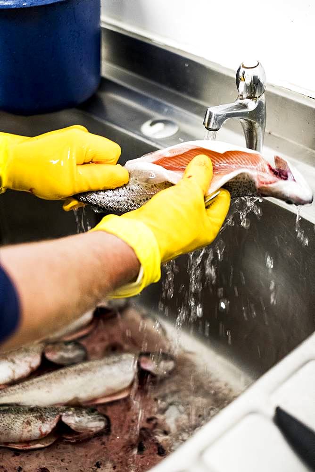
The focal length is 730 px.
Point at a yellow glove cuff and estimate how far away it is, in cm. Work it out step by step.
Location: (140, 248)
Edge pixels: (121, 216), (146, 285)
Size in the image = √((146 - 121)² + (285 - 216)²) = 73 px
Actual size ≈ 9.3 cm
Depth = focal length · actual size / size in the image = 730 · 9.3 / 73 = 93.0 cm
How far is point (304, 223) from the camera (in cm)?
109.0
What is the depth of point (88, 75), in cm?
129.9
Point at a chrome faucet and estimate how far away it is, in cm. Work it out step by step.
Location: (244, 105)
Edge pixels: (246, 146), (255, 60)
Size in the image = √((255 - 246)² + (146 - 60)²) = 86 px
Actual size ≈ 12.1 cm
Depth = focal length · actual size / size in the image = 730 · 12.1 / 86 = 102.7 cm
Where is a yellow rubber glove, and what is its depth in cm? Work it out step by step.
Location: (170, 223)
Edge pixels: (112, 295), (211, 177)
Size in the image = √((211 - 112)² + (295 - 177)²) = 154 px
Actual size ≈ 20.7 cm
Depth = focal length · actual size / size in the image = 730 · 20.7 / 154 = 98.1 cm
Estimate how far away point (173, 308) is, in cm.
135.9
